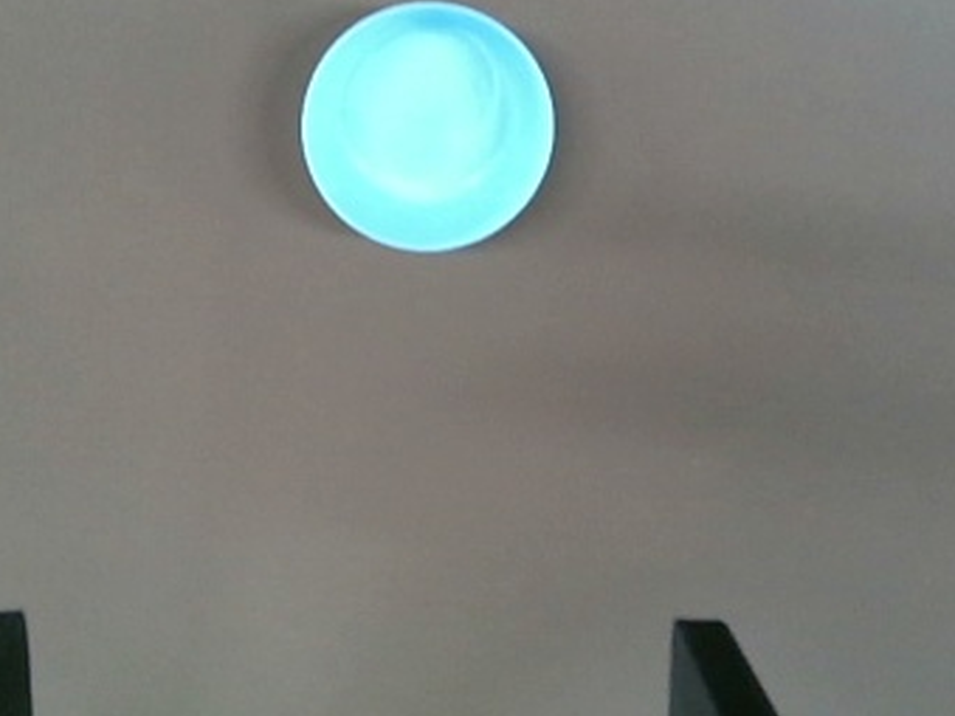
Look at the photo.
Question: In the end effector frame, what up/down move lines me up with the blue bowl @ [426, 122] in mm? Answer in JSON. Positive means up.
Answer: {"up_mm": 77}

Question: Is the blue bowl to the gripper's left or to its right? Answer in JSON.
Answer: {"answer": "right"}

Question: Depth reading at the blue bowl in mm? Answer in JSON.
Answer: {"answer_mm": 558}

